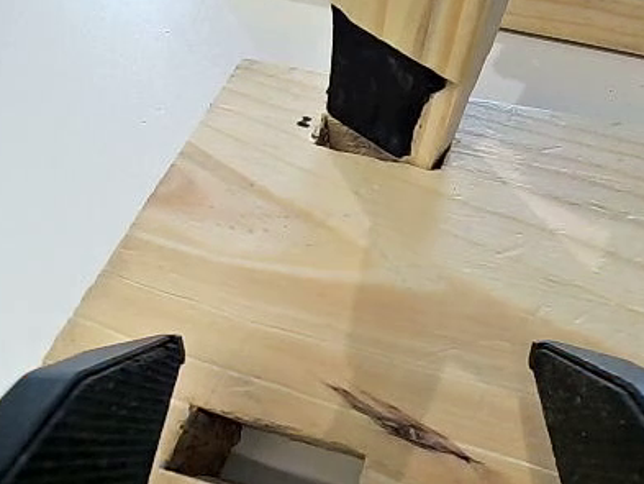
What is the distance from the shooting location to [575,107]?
0.584 feet

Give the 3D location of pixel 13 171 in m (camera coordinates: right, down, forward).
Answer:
(-0.098, -0.021, 0.175)

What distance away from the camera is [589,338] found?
0.347 feet

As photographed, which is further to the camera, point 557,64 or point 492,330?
point 557,64

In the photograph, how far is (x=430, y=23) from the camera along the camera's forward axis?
12.2cm

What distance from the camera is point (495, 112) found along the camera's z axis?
158mm

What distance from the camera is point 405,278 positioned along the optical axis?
4.90 inches

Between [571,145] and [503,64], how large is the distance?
0.06 m

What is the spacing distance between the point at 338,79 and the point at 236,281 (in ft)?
0.22

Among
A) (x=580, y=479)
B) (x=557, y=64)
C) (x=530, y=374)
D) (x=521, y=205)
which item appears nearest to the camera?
(x=580, y=479)

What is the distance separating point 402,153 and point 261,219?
4.7 centimetres

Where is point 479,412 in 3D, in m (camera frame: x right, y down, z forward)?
(0.033, 0.036, 0.099)

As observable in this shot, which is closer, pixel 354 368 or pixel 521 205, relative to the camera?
pixel 354 368

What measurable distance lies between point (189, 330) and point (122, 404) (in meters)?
0.04

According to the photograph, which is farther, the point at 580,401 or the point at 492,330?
the point at 492,330

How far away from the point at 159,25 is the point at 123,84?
0.04 metres

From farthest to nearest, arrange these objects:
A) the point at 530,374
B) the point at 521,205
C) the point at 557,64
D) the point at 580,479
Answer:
the point at 557,64
the point at 521,205
the point at 530,374
the point at 580,479

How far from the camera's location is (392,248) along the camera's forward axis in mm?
129

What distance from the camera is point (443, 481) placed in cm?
9.0

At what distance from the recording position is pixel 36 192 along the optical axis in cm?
16.8

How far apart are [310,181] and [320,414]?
6.5cm

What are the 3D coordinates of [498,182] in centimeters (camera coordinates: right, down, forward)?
(5.0, -1.7, 14.1)

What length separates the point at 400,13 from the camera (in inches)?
4.94
